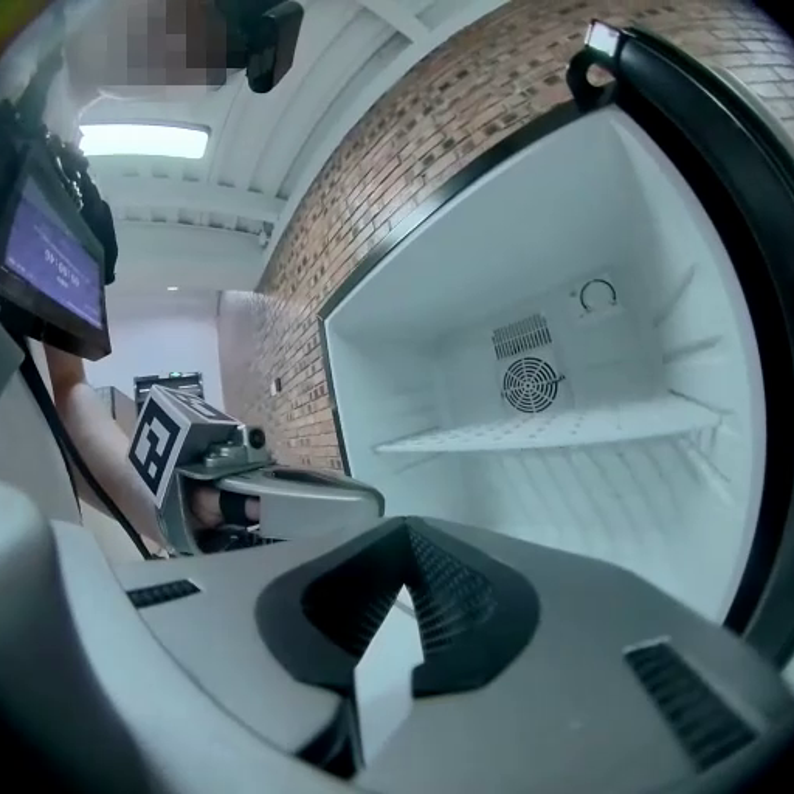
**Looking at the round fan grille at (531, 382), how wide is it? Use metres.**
0.081 metres.

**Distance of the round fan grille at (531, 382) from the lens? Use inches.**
12.4 inches.

